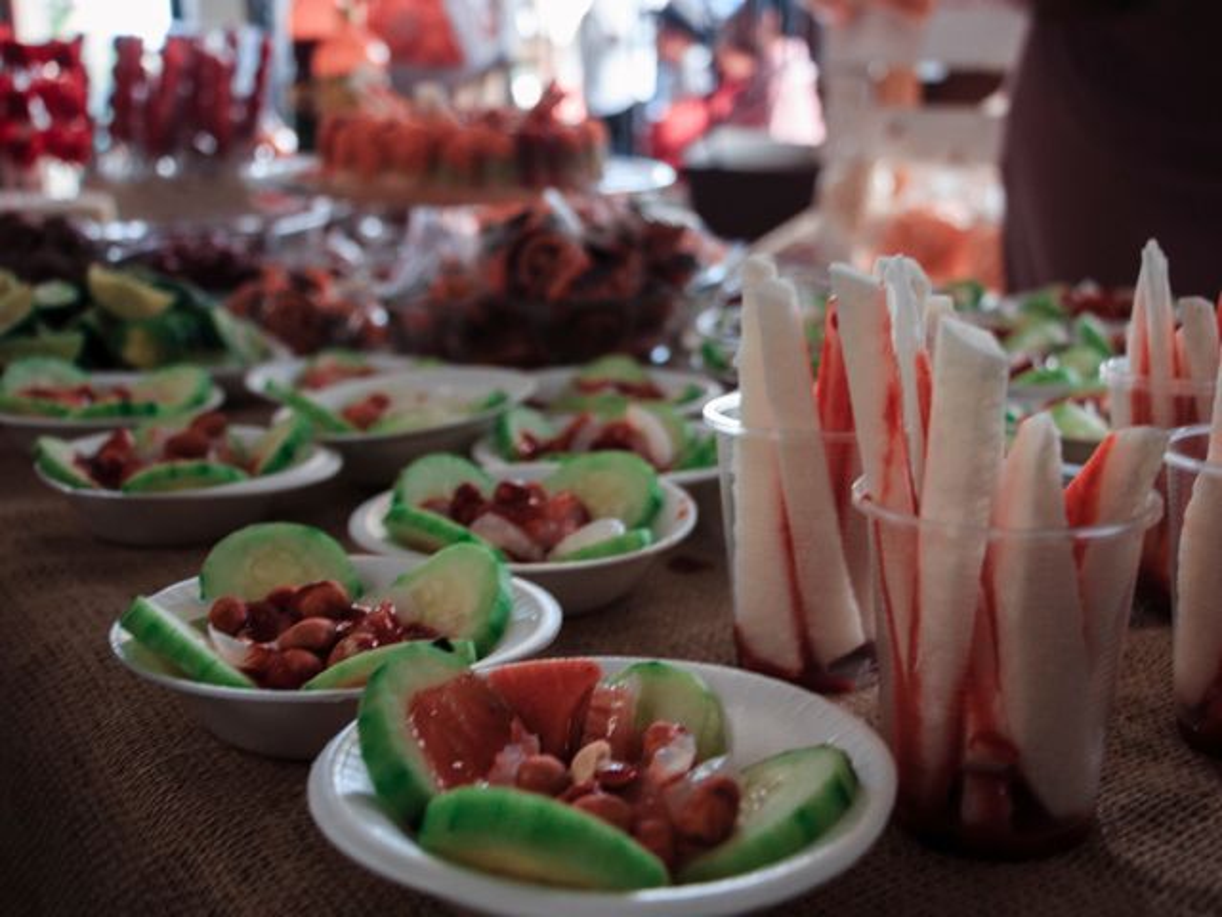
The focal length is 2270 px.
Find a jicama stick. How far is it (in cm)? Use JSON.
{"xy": [955, 507], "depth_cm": 65.4}
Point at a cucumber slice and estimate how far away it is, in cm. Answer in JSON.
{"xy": [535, 841], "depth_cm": 58.6}
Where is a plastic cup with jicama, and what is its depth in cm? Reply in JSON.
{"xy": [988, 583], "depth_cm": 66.1}
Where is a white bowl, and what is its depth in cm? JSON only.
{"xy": [325, 705], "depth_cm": 71.5}
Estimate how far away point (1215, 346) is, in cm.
81.7
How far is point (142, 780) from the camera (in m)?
0.753
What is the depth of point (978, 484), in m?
0.650
